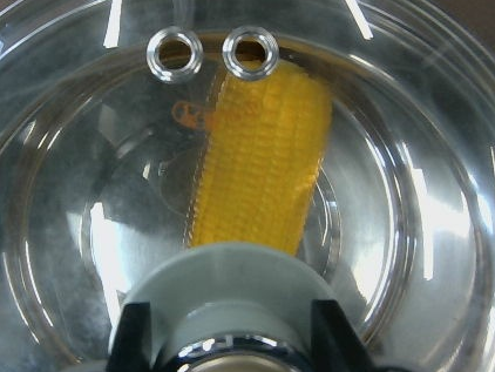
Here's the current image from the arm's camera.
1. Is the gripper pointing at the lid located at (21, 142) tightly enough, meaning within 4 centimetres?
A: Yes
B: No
B: No
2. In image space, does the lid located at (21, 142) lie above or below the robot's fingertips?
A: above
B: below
A: above
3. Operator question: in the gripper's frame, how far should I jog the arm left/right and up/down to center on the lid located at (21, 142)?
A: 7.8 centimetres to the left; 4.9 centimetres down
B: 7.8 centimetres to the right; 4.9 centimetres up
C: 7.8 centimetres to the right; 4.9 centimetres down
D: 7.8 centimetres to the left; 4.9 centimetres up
D: 7.8 centimetres to the left; 4.9 centimetres up
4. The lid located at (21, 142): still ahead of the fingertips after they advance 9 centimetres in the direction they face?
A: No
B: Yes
A: No
